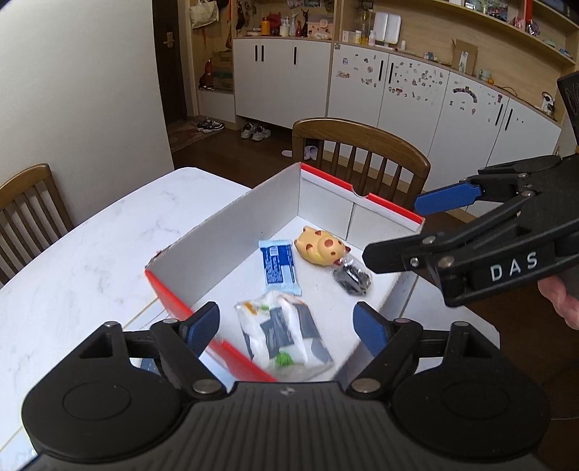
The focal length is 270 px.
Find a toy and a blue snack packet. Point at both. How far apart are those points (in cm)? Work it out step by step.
Toy: at (318, 247), depth ≈ 37.3 cm
Blue snack packet: at (276, 252), depth ≈ 40.3 cm
Offset in the image plane ≈ 6.0 cm
Depth offset = 40.3 − 37.3 = 3.0 cm
Total distance = √(offset in the image plane² + depth offset²) = √(6.0² + 3.0²) = 6.7 cm
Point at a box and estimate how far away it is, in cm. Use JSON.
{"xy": [465, 51], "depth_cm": 115.6}
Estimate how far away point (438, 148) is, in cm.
153.1
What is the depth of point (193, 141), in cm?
242.9
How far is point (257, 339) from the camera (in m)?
0.295
